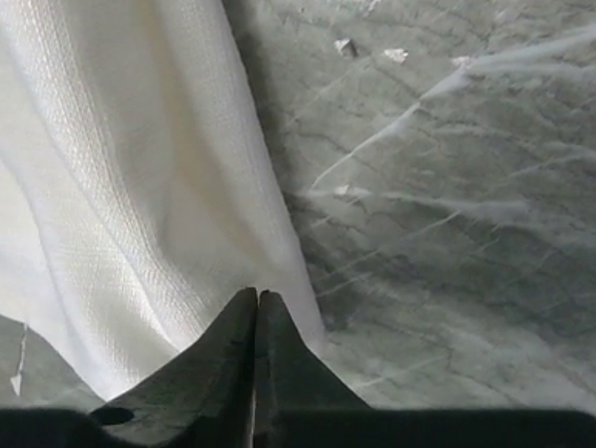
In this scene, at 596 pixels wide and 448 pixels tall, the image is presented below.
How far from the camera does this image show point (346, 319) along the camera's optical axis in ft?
0.573

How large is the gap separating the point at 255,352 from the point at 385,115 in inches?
2.29

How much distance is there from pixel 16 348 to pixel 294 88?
207mm

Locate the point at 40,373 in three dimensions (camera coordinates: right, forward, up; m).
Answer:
(-0.120, 0.278, -0.070)

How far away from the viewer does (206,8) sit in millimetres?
126

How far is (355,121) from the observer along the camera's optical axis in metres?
0.137

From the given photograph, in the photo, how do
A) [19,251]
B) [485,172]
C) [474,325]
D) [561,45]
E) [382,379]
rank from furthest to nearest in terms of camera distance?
1. [19,251]
2. [382,379]
3. [474,325]
4. [485,172]
5. [561,45]

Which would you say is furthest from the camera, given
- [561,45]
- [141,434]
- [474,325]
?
[474,325]

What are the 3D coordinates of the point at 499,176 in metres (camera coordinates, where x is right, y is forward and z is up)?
(0.043, 0.131, 0.010)

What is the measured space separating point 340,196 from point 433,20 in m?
0.049

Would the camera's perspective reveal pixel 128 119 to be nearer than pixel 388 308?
Yes

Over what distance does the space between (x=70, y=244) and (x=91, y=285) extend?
1.2 centimetres

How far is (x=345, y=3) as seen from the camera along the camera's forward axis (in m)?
0.123

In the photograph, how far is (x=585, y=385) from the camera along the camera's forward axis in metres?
0.153

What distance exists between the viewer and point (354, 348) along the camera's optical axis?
18.0cm

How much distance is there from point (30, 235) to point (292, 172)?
106 mm

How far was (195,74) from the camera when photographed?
131mm

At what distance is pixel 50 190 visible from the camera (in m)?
0.162

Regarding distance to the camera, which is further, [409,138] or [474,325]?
[474,325]

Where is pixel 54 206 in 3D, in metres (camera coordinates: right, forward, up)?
(-0.065, 0.161, 0.005)

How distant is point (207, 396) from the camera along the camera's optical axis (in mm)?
83

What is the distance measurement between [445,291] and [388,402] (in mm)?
52
